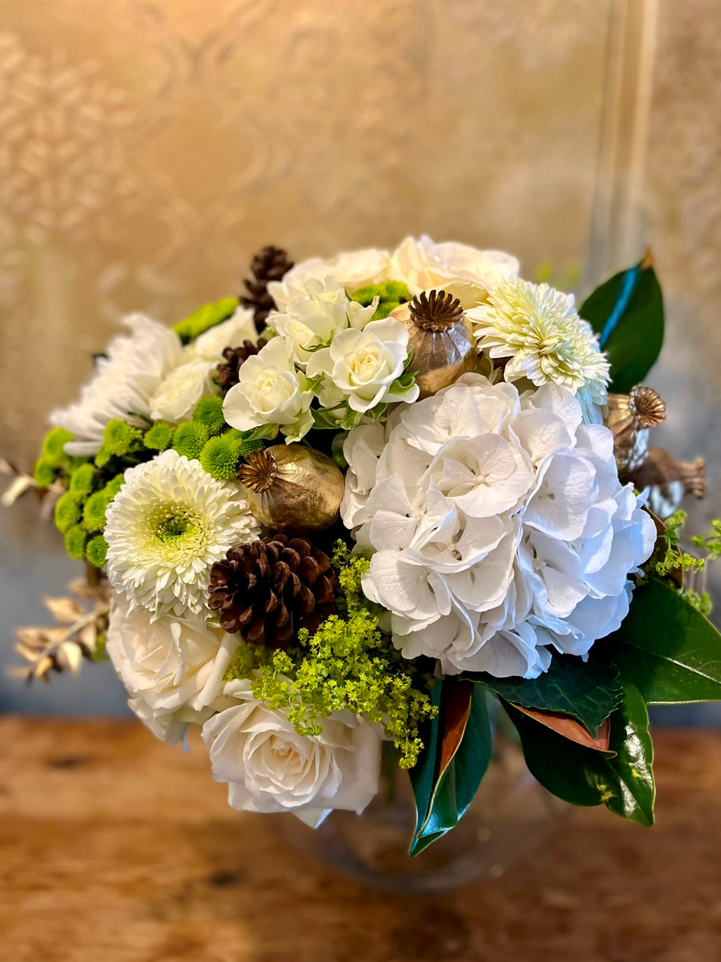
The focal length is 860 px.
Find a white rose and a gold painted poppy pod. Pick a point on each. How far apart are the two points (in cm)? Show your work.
White rose: pixel (291, 760), depth ≈ 34.5 cm
Gold painted poppy pod: pixel (437, 339), depth ≈ 32.9 cm
Offset in the image plane ≈ 17.6 cm
Depth offset = 34.5 - 32.9 = 1.6 cm
Distance = √(offset in the image plane² + depth offset²) = √(17.6² + 1.6²) = 17.7 cm
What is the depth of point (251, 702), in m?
0.34
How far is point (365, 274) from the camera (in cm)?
38.5
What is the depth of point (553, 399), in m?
0.33
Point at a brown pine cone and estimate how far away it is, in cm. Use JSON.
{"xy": [272, 590], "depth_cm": 31.9}
